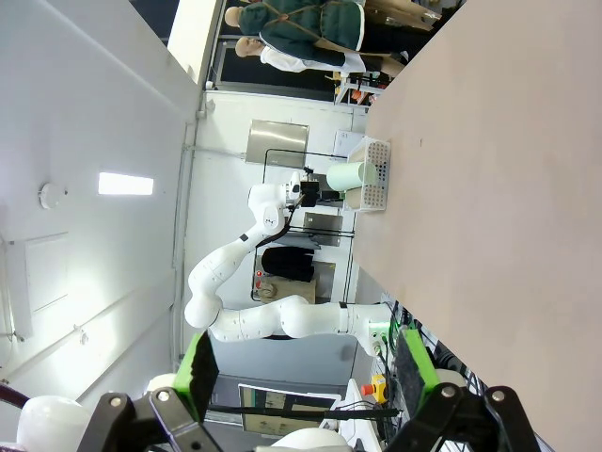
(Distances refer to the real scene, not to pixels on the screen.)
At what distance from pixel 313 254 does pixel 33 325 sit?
329.4 cm

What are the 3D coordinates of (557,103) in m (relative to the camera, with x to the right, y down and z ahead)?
(0.277, -0.147, 0.277)

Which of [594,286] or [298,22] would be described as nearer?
[594,286]

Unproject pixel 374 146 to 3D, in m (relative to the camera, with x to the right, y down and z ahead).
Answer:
(0.187, -0.237, 0.851)

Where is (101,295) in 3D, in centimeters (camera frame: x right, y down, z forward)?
(-160.0, 45.1, 237.7)

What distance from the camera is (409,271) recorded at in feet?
2.284

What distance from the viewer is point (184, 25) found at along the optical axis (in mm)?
3707

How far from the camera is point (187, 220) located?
4.327 metres

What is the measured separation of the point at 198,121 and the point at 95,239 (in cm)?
250.8

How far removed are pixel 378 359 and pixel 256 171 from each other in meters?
3.495

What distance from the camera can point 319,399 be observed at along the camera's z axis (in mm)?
1103

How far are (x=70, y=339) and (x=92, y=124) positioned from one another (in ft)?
4.895

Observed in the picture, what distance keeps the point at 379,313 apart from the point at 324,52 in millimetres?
1715

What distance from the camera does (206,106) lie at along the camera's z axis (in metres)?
4.185

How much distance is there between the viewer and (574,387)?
0.221m

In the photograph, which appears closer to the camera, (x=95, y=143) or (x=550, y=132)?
(x=550, y=132)

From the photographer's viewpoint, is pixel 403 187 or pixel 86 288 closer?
pixel 403 187

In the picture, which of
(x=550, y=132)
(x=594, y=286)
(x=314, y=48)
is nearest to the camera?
(x=594, y=286)

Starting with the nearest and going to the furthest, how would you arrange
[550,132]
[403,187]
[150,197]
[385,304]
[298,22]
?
[550,132]
[403,187]
[385,304]
[298,22]
[150,197]

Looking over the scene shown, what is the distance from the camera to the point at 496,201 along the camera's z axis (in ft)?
1.329

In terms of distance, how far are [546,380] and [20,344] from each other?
7.216 ft

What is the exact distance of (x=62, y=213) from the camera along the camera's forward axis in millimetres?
1799

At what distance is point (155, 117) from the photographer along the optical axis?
296.8cm
